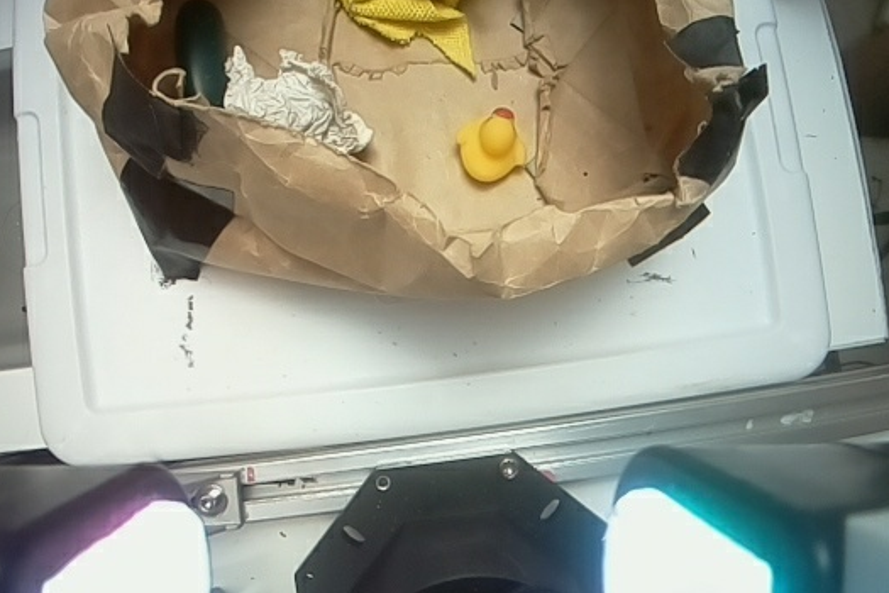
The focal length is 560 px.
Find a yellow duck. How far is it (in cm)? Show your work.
Pixel: (491, 149)
Edges: (463, 161), (517, 134)
Apparent size = sqrt((517 - 463)**2 + (161 - 134)**2) = 60 px
Physical size ~ 2.9 cm
Depth = focal length * physical size / apparent size = 560 * 2.9 / 60 = 27.1 cm
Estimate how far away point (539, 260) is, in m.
0.17
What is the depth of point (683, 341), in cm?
27.9
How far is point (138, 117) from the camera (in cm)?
17.3
